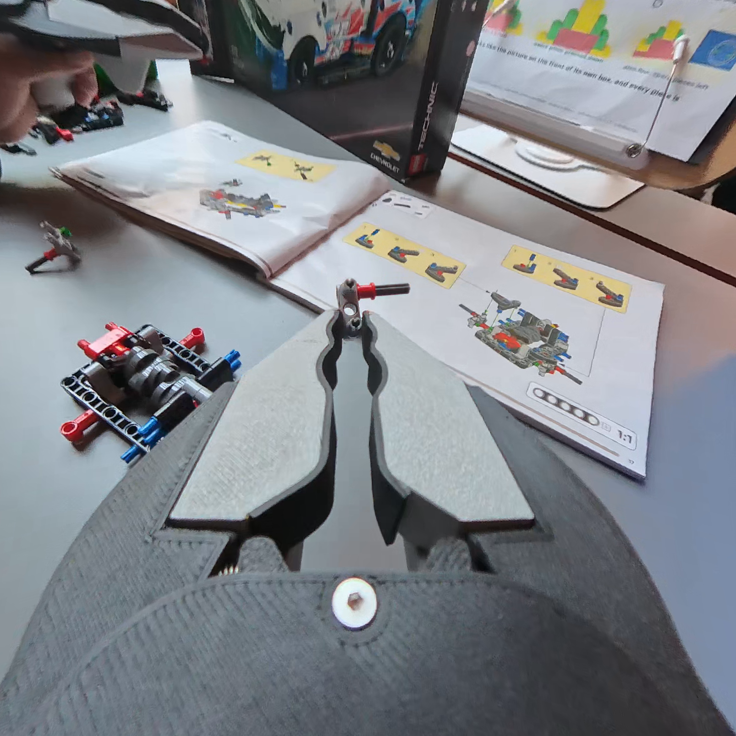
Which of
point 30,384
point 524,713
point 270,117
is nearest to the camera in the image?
point 524,713

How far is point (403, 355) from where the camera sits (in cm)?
10.7

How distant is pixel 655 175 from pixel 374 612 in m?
0.44

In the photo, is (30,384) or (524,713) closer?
(524,713)

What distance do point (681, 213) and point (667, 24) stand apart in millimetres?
197

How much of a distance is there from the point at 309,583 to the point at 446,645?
1.9cm

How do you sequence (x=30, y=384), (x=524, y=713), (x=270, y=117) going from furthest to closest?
(x=270, y=117)
(x=30, y=384)
(x=524, y=713)

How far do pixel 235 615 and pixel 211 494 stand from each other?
2.4 centimetres

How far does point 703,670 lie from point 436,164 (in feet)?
1.42

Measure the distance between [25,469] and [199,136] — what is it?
0.40 meters

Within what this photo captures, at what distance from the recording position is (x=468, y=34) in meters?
0.32

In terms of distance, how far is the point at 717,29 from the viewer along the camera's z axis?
0.986ft

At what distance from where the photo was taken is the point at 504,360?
9.69 inches

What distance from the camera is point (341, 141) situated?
434 millimetres

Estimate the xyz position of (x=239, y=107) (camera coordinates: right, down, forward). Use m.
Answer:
(-0.179, -0.358, 0.480)

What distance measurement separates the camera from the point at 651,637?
0.05 metres

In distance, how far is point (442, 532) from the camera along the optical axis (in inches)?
2.65

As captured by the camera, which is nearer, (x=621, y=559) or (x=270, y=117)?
(x=621, y=559)

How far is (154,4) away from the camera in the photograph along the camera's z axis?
267 mm

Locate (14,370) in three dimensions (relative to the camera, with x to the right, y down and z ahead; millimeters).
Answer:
(-201, 1, 199)

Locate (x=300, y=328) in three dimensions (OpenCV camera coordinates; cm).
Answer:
(-4.7, -2.8, 24.8)

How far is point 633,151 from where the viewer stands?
327 mm
